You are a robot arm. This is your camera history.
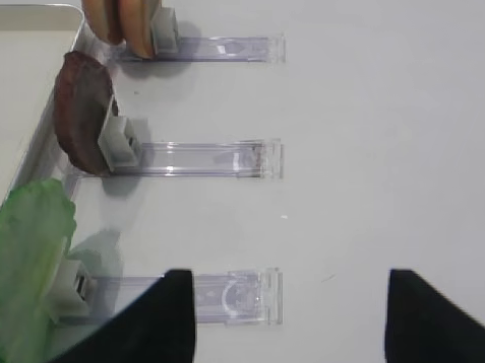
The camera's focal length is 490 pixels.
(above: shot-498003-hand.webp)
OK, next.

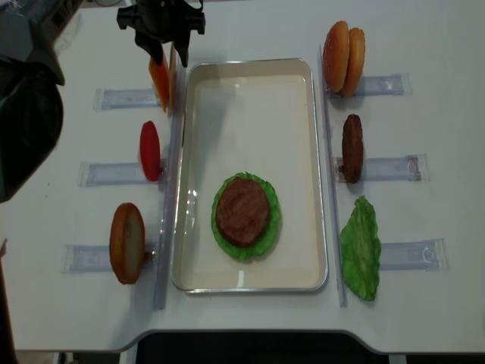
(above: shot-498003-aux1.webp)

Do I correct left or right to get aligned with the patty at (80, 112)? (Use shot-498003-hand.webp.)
left
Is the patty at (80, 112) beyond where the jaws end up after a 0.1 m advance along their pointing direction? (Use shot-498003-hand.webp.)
yes
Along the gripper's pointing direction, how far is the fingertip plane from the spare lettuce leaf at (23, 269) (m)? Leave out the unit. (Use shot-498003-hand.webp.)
0.120
